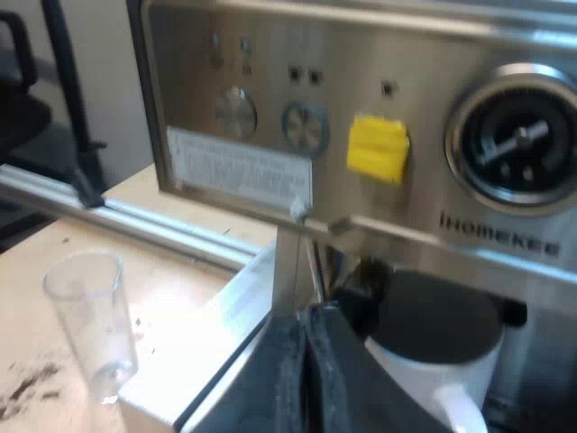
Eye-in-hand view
Teleop here, how wide is the plain yellow tag so I can set the jaws? 2.1 centimetres.
i need the depth for the round pressure gauge 17.5 centimetres.
Do you think the plain yellow tag or the white label is closer to the camera? The plain yellow tag.
